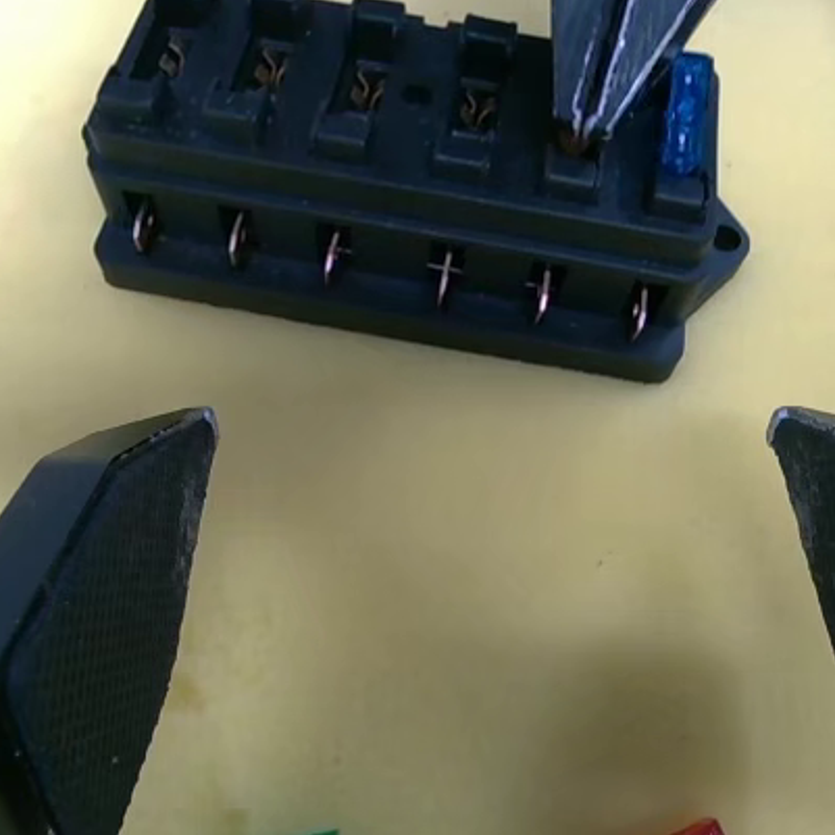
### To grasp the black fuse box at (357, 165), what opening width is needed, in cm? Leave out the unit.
4.8

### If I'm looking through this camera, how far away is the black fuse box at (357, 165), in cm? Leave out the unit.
11.2

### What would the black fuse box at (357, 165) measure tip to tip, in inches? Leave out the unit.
4.0

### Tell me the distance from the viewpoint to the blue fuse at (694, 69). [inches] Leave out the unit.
4.4

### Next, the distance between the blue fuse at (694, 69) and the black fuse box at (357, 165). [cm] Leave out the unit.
4.9

